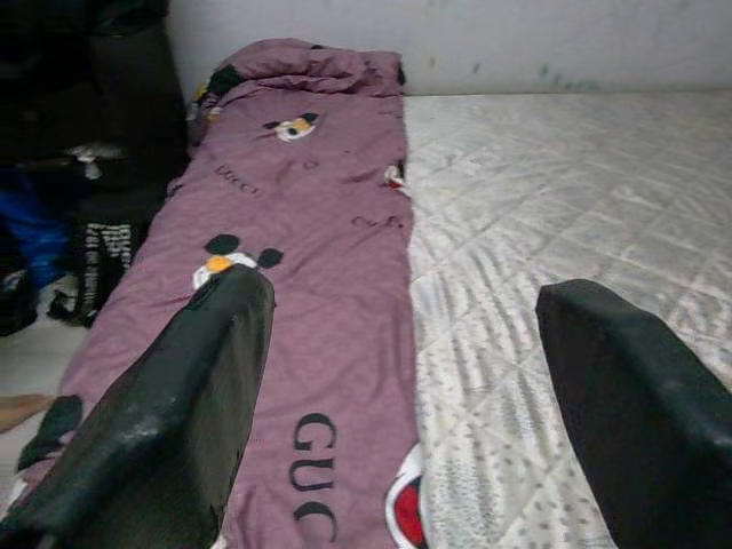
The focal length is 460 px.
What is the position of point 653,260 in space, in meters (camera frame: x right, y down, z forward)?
(0.443, -0.012, 0.716)

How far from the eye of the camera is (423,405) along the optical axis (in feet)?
1.739

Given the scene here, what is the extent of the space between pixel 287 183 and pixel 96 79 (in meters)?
0.435

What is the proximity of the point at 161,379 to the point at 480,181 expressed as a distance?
91.2 centimetres

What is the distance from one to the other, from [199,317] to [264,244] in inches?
26.97

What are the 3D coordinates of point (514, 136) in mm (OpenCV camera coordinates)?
(343, -303, 1075)

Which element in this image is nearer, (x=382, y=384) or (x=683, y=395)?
(x=683, y=395)

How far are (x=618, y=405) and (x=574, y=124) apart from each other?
1214 millimetres

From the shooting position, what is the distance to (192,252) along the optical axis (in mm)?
737

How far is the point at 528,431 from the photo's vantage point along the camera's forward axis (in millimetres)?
499

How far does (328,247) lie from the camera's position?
2.386 ft

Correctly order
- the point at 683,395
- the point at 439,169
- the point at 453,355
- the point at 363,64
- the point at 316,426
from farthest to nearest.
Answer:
the point at 363,64 > the point at 439,169 > the point at 453,355 > the point at 316,426 > the point at 683,395

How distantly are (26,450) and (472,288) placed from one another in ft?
1.863

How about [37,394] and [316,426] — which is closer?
[316,426]

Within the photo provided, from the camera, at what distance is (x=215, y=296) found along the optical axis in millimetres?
81

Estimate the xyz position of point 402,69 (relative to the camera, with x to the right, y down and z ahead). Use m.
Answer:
(0.095, -0.515, 1.209)

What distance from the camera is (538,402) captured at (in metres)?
0.528

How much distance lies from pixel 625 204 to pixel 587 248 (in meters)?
0.175

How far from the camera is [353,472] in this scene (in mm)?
441

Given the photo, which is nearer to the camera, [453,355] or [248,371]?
[248,371]

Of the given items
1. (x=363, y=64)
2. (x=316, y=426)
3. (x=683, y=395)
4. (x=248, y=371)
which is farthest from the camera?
(x=363, y=64)

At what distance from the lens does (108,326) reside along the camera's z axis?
2.032ft

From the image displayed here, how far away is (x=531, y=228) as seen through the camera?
31.16 inches
